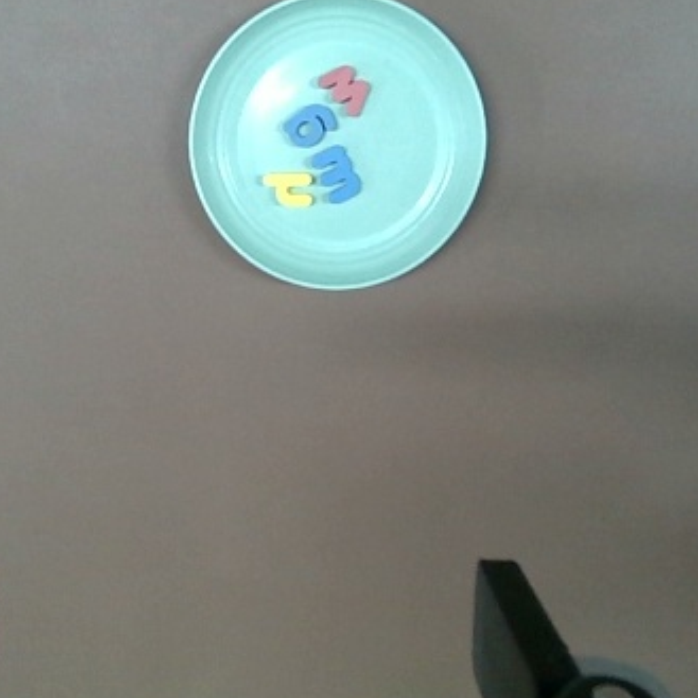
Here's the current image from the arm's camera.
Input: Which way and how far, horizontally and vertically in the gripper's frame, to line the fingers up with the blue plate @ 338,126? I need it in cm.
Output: right: 4.5, up: 13.9
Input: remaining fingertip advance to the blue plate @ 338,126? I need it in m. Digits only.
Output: 0.420
